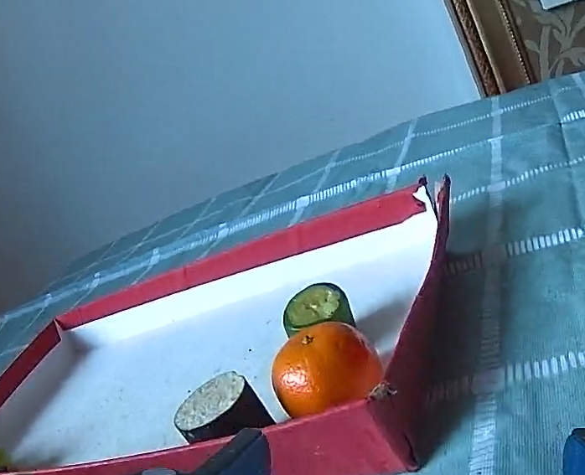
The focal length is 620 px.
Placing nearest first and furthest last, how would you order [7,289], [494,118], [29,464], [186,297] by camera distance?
[29,464], [186,297], [494,118], [7,289]

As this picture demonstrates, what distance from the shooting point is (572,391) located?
19.4cm

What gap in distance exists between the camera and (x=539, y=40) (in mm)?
815

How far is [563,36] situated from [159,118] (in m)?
0.622

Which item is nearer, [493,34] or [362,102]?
[493,34]

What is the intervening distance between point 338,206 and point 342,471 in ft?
1.097

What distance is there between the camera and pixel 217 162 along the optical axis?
985 mm

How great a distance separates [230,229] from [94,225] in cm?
51.7

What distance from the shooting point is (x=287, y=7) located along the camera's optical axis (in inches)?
35.28

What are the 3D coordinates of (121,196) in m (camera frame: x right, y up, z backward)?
(-0.285, 0.070, -1.017)

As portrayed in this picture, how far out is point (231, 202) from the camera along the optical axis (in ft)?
2.370

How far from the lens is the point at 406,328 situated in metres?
0.220

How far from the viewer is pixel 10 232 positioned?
1.053 metres

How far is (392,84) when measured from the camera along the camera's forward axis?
36.22 inches

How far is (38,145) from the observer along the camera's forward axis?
39.41 inches

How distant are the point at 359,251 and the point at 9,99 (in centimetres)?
84.4

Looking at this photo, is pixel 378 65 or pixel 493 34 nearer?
pixel 493 34

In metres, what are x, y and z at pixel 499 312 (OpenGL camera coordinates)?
(0.090, -0.032, -0.263)

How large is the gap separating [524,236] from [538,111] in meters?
0.258

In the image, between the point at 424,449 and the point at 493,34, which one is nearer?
the point at 424,449

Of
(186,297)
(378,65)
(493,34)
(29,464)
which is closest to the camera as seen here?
(29,464)

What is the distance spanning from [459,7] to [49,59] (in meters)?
0.647

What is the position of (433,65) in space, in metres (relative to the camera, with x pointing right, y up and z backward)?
(0.204, 0.262, -0.905)
